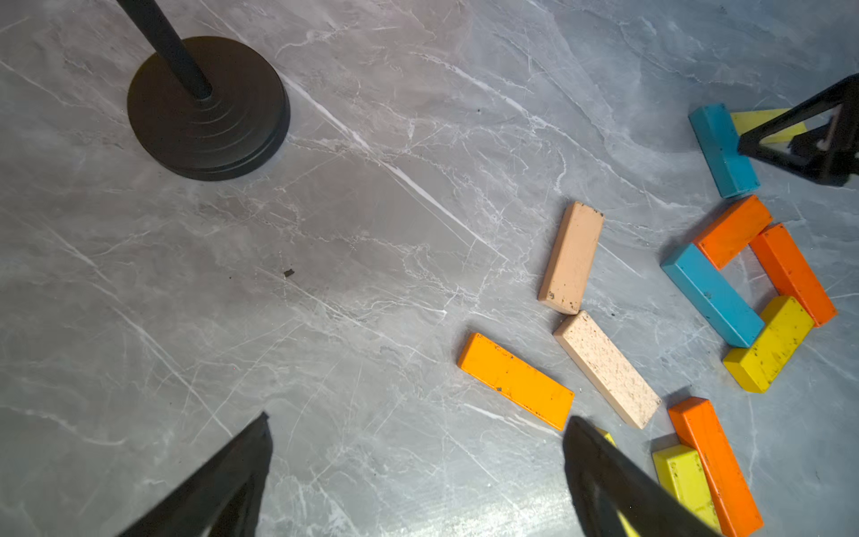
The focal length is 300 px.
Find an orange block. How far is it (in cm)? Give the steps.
Pixel: (516, 378)
Opposite edges: (506, 398), (528, 364)
Apparent size = √((528 − 506)² + (398 − 364)²) = 40 px
True size ≈ 2.8 cm
Distance = focal length × true size ÷ apparent size = 300 × 2.8 ÷ 40 = 21.0 cm
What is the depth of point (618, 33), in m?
0.33
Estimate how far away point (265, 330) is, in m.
0.22
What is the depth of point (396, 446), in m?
0.21
